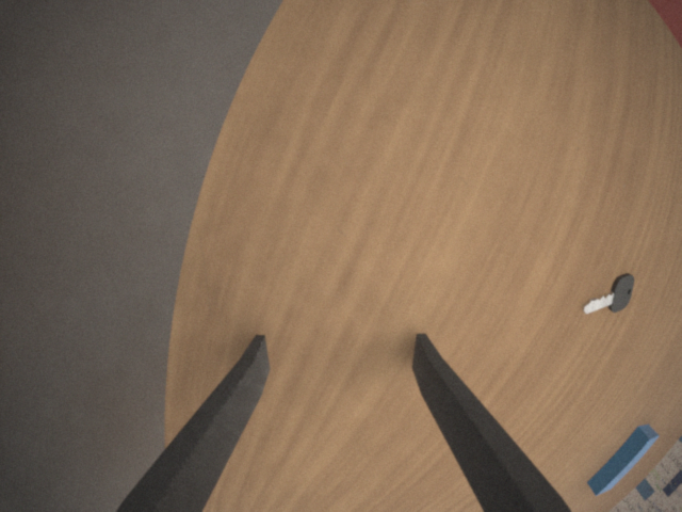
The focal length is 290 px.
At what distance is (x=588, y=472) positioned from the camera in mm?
199

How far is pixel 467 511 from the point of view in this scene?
186mm

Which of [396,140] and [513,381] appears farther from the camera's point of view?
[513,381]

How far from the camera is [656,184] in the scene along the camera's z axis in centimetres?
10.3

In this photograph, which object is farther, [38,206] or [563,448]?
[563,448]

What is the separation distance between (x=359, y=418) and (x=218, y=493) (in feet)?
0.491

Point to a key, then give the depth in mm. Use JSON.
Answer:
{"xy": [614, 297], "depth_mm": 119}

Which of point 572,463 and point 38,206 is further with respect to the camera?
point 572,463

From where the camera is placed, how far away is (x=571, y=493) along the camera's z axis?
0.215m

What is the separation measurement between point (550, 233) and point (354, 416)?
5.18 inches

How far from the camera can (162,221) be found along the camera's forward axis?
8.1 centimetres

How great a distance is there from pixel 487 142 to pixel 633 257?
132 mm

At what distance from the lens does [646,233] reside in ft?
0.368

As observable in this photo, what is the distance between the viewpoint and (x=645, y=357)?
14.4 cm

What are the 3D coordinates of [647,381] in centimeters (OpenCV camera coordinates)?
(30.6, 12.5, 15.6)

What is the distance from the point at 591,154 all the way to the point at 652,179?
0.233 ft

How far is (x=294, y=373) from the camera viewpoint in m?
0.126

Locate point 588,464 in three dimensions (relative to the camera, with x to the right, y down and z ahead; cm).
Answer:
(29.0, 24.4, 19.0)
